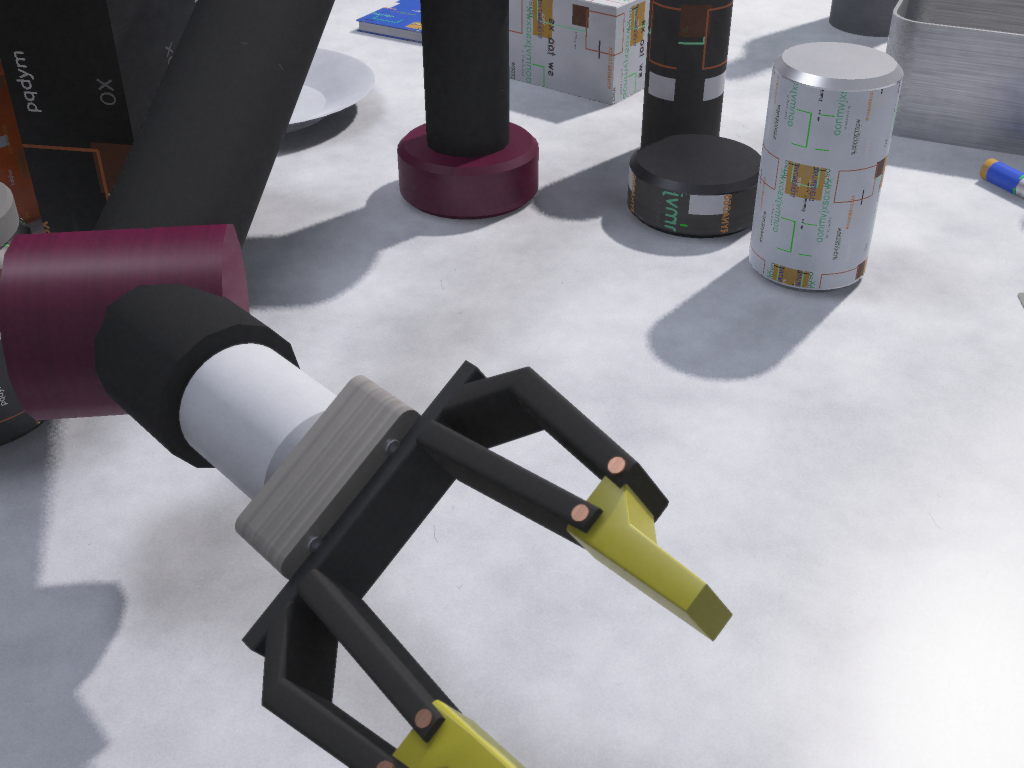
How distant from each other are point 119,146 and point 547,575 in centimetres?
31.3

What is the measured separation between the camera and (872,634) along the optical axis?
43.4 cm

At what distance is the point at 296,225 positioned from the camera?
2.347 ft

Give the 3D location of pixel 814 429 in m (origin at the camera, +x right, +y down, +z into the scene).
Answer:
(0.141, 0.021, 0.540)

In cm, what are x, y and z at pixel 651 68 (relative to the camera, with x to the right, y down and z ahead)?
(9.1, -20.7, 76.0)

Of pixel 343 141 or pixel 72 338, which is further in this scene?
pixel 343 141

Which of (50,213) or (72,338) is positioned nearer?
(72,338)

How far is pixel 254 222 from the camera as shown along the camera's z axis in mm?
719

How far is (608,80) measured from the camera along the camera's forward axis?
0.872 m

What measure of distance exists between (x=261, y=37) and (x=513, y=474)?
0.831ft

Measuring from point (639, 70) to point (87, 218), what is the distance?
45.6 cm

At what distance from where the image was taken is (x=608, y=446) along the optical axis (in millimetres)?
294

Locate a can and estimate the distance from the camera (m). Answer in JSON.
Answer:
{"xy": [823, 164], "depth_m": 0.599}

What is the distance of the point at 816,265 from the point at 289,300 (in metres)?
0.289

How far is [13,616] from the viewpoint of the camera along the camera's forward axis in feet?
1.453

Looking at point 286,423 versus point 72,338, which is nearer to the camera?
point 286,423

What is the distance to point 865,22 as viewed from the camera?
3.315 feet

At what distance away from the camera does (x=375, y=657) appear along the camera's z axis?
0.957ft
